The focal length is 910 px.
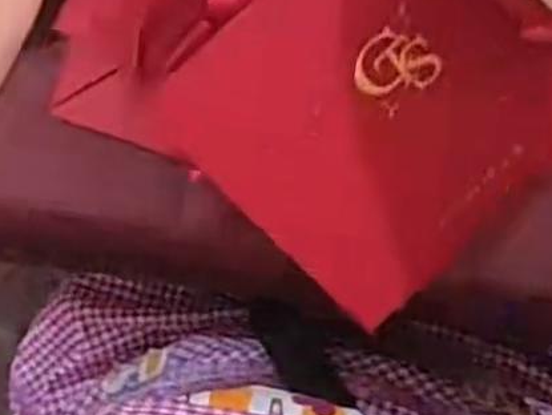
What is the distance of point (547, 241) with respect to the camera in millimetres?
353

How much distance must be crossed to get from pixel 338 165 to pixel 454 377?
0.189 m

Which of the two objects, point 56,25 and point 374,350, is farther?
point 374,350

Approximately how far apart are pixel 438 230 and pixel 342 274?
0.135ft

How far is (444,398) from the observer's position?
0.434m

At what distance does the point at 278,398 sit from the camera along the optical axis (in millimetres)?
369

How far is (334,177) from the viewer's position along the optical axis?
1.035 feet

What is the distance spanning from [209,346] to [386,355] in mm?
91

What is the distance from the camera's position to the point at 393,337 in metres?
0.478

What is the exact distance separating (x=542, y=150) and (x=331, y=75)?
0.334ft

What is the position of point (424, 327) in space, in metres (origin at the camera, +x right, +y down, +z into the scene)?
(0.082, 0.066, 0.500)

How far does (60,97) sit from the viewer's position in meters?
0.368

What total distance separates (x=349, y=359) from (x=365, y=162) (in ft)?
0.522

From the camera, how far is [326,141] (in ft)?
1.002

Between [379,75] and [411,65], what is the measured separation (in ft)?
0.042

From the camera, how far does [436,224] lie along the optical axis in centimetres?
34.2

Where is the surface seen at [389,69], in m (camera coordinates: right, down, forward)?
(0.037, -0.045, 0.300)

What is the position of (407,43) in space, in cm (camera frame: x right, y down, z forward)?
(4.3, -5.4, 29.9)

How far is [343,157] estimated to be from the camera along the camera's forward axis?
0.310 metres
